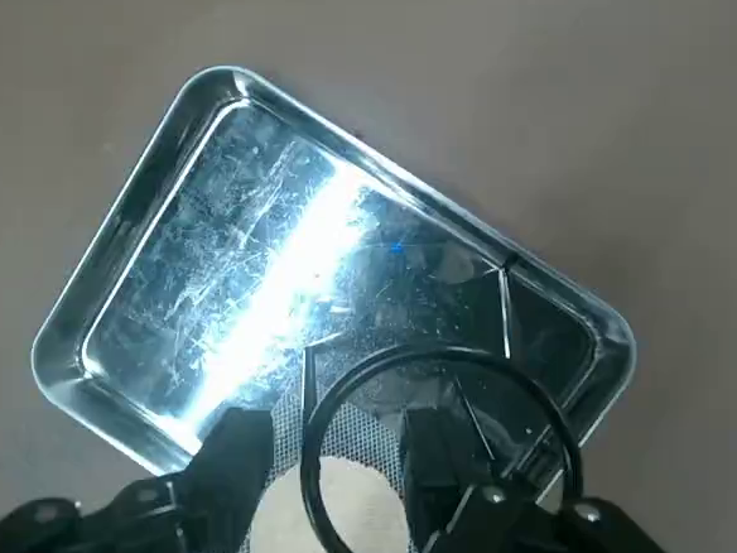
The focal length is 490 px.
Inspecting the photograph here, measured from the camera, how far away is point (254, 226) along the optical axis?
0.266m

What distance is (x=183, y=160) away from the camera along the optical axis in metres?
0.263

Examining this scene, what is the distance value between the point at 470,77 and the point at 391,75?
41 mm

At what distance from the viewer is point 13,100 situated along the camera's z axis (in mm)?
273

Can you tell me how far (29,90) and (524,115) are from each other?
27.3 centimetres

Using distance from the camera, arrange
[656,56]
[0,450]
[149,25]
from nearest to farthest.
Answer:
[656,56] < [149,25] < [0,450]

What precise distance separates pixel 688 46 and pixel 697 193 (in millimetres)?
74

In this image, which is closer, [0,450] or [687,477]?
[687,477]

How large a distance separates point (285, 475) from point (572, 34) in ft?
0.893

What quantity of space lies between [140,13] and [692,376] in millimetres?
353

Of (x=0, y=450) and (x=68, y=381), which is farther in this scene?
(x=0, y=450)

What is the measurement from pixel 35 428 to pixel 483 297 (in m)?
0.270

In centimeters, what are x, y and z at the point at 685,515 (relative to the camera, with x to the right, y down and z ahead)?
(16.9, 12.7, 25.8)

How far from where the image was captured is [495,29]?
0.815ft

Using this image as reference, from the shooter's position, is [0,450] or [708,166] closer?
[708,166]

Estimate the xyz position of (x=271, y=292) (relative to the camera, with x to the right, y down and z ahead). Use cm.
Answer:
(-5.3, 0.9, 26.8)

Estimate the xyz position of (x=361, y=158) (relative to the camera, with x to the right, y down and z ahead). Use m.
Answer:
(-0.004, -0.061, 0.254)

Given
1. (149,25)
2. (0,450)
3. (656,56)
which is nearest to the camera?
(656,56)

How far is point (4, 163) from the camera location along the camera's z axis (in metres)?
0.276

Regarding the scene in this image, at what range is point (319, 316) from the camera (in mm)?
267

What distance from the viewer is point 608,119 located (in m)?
0.247

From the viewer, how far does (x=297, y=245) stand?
0.265m

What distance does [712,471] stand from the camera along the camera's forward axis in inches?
10.04
